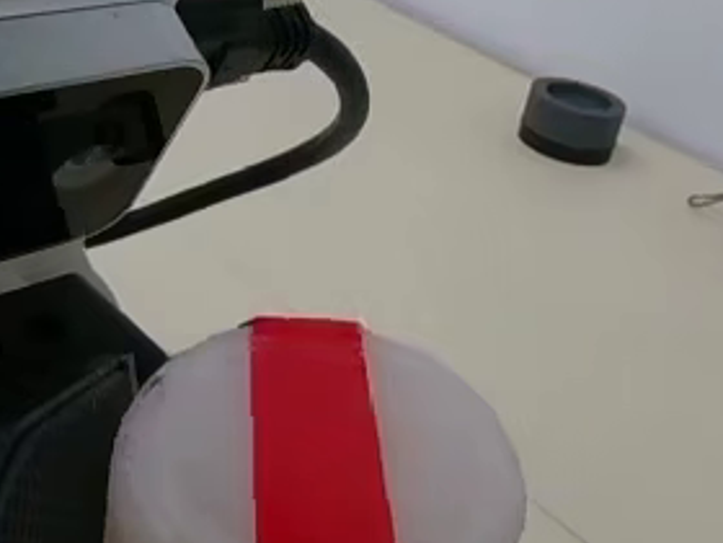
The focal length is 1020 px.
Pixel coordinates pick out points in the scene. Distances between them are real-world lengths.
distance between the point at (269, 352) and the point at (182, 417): 1.3 cm
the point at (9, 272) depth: 16.2 cm
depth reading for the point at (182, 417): 9.9 cm
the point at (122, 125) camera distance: 13.3 cm
